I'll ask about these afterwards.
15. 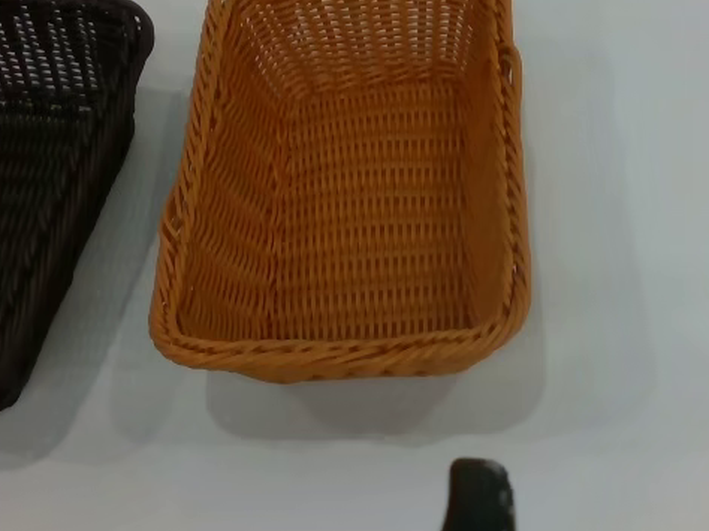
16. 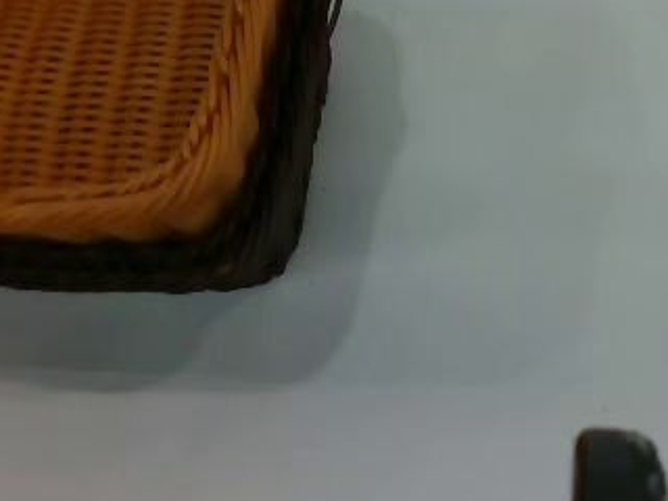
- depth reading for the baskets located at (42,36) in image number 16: 60.2 cm
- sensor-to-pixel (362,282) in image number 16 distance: 53.9 cm
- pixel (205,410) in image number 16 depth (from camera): 52.8 cm
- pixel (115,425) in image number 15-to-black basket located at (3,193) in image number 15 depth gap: 10.1 cm
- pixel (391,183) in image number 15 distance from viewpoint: 58.7 cm
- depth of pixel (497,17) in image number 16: 58.7 cm
